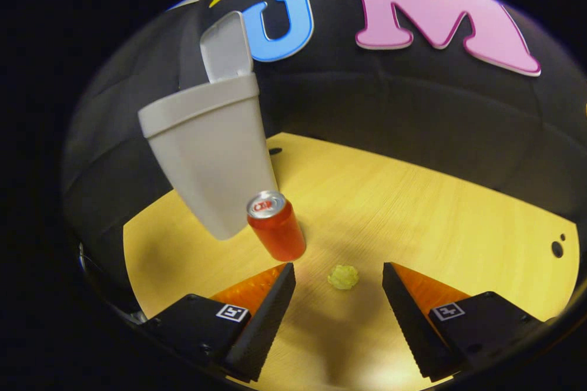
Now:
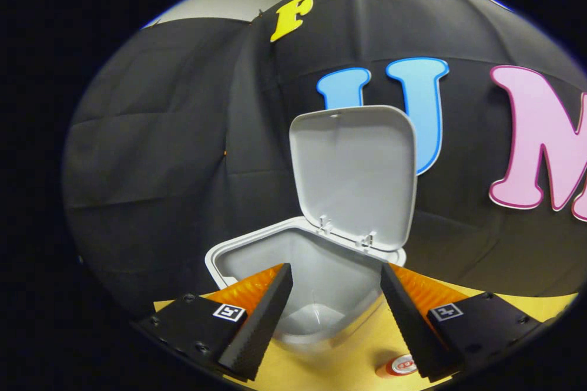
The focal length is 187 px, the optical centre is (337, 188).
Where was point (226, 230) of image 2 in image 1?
hidden
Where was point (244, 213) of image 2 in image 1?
hidden
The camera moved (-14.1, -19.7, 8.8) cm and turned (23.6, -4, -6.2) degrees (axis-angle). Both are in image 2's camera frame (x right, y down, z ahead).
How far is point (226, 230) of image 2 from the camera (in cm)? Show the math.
Match in image 1: hidden, so can't triangulate
Depth: about 58.1 cm
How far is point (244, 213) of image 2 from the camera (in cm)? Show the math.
Match in image 1: hidden, so can't triangulate
Depth: about 55.1 cm
